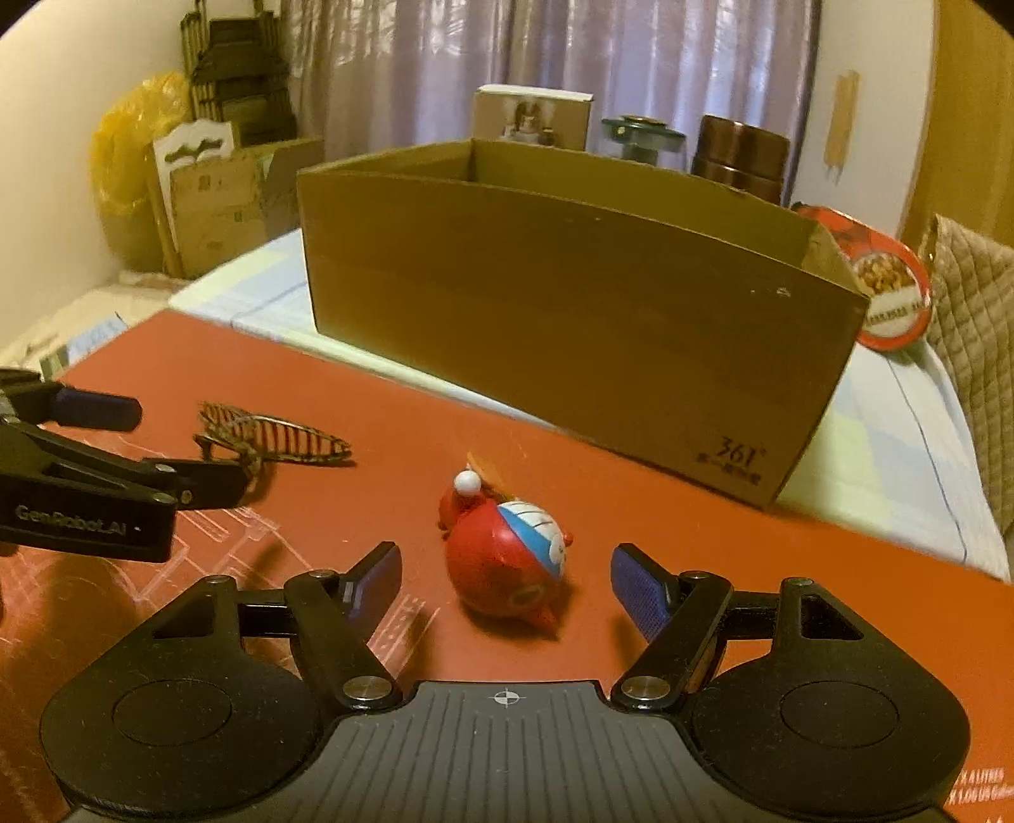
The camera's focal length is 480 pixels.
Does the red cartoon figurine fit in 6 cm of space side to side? Yep.
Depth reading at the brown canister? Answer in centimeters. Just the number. 39.2
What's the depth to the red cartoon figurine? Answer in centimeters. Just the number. 15.5
